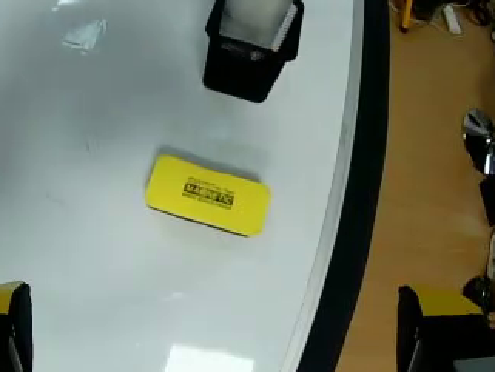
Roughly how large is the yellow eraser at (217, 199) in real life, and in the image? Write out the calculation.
Real span ≈ 10.9 cm
Endpoints: (150, 178), (266, 214)
Apparent span = sqrt((266 - 150)^2 + (214 - 178)^2) = 121 px
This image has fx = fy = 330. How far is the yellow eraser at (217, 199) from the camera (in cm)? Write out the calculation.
Distance from the camera = focal length * real span / apparent span = 330 * 10.9 / 121 = 29.7 cm
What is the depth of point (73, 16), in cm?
36.1
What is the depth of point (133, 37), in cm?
35.8
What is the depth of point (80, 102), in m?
0.329
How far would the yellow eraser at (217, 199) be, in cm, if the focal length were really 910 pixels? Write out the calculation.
Distance from the camera = focal length * real span / apparent span = 910 * 10.9 / 121 = 82.0 cm
